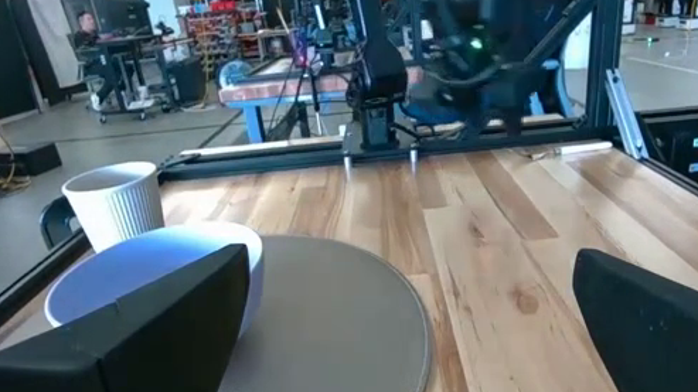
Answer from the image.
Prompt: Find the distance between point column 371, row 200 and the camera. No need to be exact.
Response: About 63 cm.

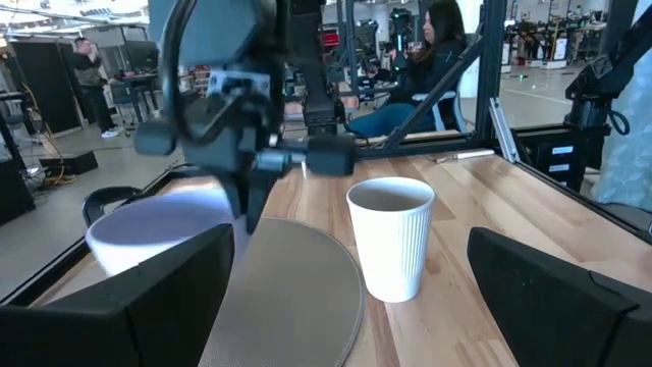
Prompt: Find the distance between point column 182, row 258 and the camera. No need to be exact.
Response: About 8 cm.

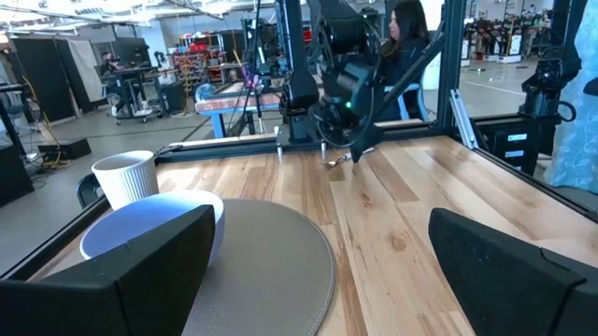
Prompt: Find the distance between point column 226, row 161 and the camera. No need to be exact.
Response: About 75 cm.

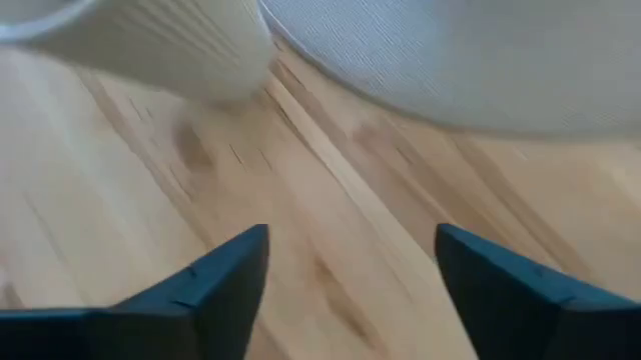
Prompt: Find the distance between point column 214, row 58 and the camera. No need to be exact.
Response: About 14 cm.

